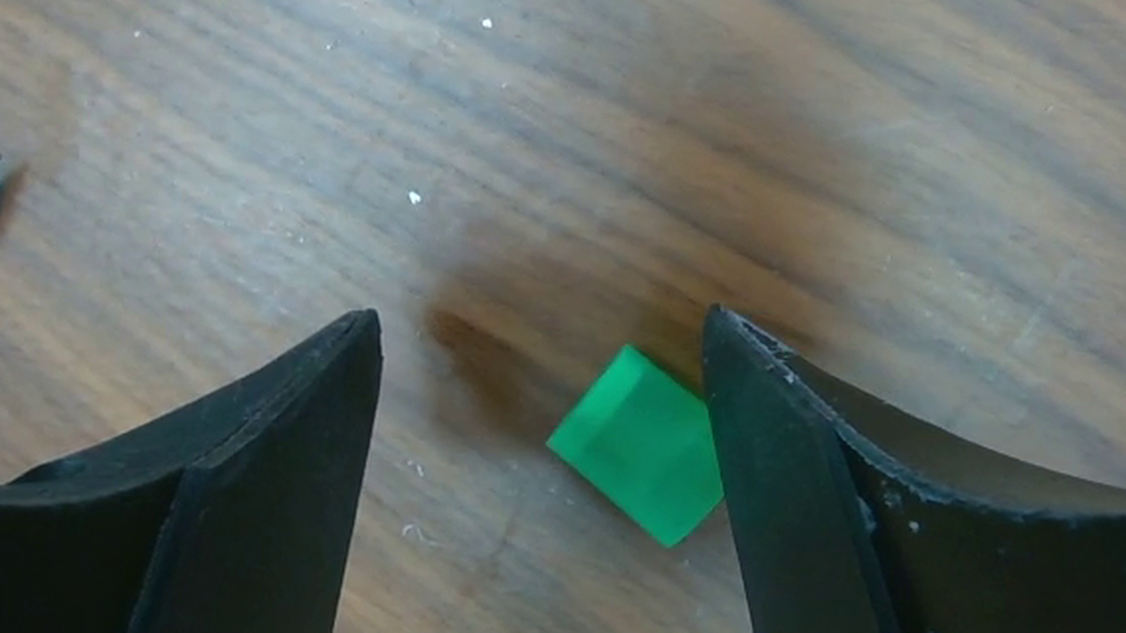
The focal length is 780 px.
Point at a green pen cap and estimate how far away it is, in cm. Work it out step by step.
Position in the image: (640, 442)
Edges: (609, 499), (696, 394)
Span in pixels = √((696 − 609)² + (499 − 394)²) = 136 px
Physical span ≈ 2.8 cm
Distance = focal length × physical span / span in pixels = 780 × 2.8 / 136 = 16.1 cm
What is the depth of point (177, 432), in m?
0.087
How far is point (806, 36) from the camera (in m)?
0.141
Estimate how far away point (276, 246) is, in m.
0.168
